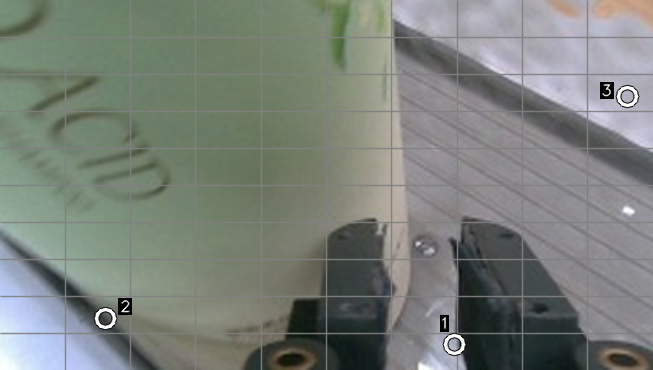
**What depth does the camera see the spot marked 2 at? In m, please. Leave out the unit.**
0.192

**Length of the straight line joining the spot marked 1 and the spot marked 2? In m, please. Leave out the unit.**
0.113

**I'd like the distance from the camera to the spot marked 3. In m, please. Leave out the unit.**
0.181

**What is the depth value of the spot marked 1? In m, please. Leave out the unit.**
0.167

